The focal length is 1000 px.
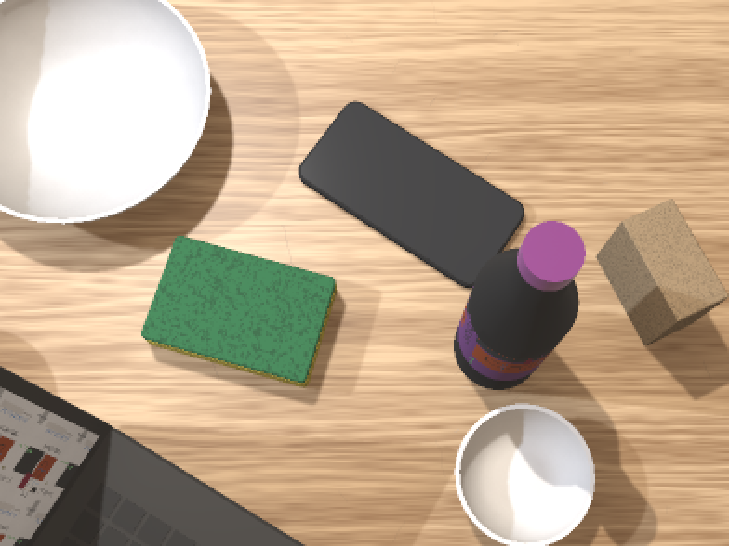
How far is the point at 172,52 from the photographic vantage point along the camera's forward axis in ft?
2.386

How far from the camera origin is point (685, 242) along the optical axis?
62.3cm

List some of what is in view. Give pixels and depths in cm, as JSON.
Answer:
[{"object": "box", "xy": [661, 272], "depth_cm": 61.8}, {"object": "sponge", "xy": [240, 311], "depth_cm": 67.1}, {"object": "bowl", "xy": [71, 99], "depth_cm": 73.8}, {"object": "bottle", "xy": [521, 307], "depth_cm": 51.5}]

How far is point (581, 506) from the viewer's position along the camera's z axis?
63.5cm

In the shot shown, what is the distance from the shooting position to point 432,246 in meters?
0.700

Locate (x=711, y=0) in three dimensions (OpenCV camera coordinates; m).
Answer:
(0.270, -0.212, 0.759)

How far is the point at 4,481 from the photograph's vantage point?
0.587 m

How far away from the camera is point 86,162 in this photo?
72.4 cm

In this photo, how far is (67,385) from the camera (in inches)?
27.01

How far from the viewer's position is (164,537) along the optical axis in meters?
0.646
